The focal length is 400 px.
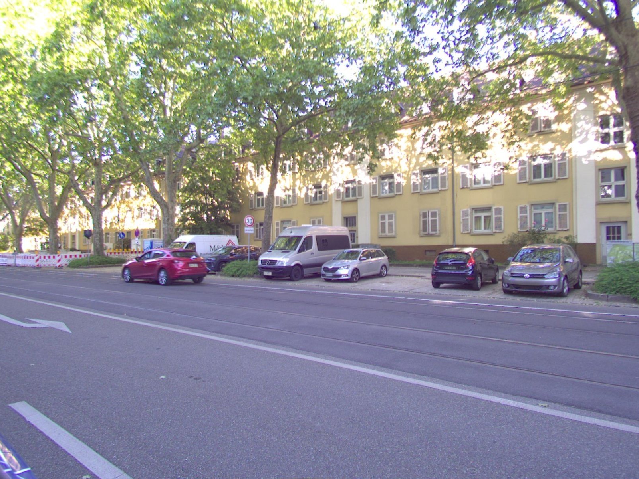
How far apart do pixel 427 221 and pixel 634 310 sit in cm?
1929

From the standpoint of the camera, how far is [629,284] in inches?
446

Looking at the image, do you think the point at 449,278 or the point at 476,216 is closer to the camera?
the point at 449,278

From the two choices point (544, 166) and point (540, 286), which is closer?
point (540, 286)

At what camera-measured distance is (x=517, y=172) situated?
82.2 ft

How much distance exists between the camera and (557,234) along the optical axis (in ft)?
78.1

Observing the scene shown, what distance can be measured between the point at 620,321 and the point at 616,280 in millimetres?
4979

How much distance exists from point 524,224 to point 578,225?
2.74 metres

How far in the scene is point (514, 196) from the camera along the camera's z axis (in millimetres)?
25193

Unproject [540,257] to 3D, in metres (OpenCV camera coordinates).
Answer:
(7.71, 0.61, 14.18)

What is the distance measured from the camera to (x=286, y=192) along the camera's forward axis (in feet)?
121

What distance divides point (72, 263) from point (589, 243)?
3758cm

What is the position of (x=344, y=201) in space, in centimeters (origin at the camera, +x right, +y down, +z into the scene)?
(197, -300, 3253)

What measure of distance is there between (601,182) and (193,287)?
22277 mm

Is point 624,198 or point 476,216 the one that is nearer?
point 624,198

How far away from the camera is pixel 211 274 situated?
15161 mm

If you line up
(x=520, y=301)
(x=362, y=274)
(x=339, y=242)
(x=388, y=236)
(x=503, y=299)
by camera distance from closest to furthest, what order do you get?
(x=520, y=301) → (x=503, y=299) → (x=362, y=274) → (x=339, y=242) → (x=388, y=236)

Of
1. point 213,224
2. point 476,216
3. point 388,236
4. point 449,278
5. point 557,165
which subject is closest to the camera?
point 449,278

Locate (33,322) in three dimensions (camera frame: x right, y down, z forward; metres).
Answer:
(-5.77, 1.62, 7.85)

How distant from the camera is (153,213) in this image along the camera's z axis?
1942 inches

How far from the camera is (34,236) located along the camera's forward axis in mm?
64799

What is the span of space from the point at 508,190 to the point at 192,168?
27.6m

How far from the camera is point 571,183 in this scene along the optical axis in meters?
23.5
